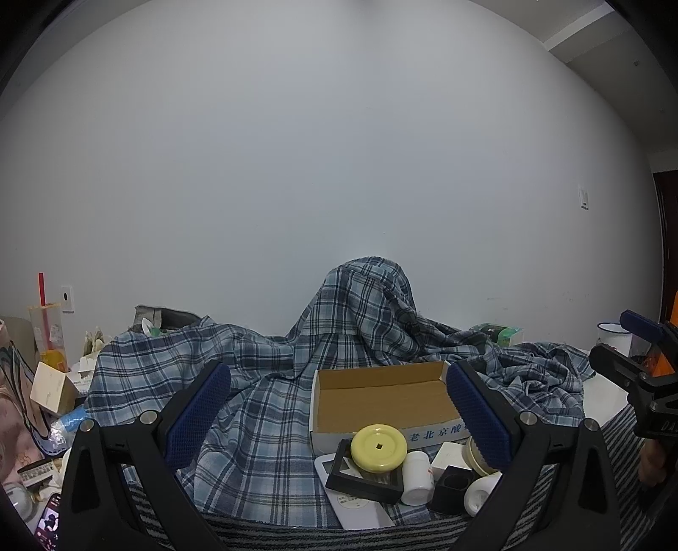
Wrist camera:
In this picture, how far from the camera is the point at (217, 397)? Round it. 9 cm or so.
In this picture, how far from the camera is the point at (551, 228)? Round it. 72 cm or so.
In this picture, how far from the camera is the point at (472, 276)? Round it. 69 cm or so.
In this picture, how far from the camera is the point at (303, 458)? Round it. 25 cm or so.
